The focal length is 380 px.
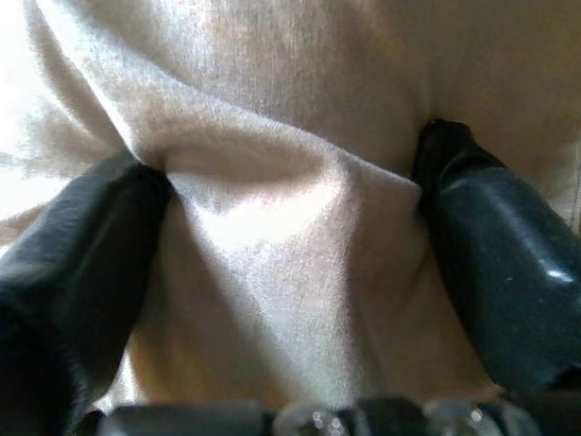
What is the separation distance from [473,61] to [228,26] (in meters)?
0.057

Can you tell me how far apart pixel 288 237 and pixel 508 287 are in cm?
3.7

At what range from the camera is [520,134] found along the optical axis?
0.093 metres

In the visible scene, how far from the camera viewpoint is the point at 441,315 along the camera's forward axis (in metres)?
0.081

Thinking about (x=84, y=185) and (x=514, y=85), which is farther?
(x=514, y=85)

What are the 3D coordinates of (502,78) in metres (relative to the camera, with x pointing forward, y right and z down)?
(0.089, 0.050, -0.033)

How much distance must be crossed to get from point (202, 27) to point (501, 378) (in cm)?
7.8

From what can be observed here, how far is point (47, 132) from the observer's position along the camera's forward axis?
0.081m

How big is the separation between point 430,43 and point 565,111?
0.040m

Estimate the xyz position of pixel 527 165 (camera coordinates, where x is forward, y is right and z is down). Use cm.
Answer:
(9.5, 5.9, -1.3)

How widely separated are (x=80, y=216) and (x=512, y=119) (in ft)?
0.315

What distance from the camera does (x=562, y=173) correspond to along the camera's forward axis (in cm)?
9.2

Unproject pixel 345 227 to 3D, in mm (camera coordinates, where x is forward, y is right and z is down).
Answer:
(66, 9, 2)

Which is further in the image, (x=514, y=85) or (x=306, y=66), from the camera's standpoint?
(x=514, y=85)

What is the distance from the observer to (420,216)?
8.2cm

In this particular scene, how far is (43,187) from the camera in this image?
8.6 centimetres

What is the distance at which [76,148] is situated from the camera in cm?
8.3

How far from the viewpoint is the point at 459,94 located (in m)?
0.088

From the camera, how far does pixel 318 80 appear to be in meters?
0.068

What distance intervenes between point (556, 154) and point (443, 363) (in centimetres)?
5.9
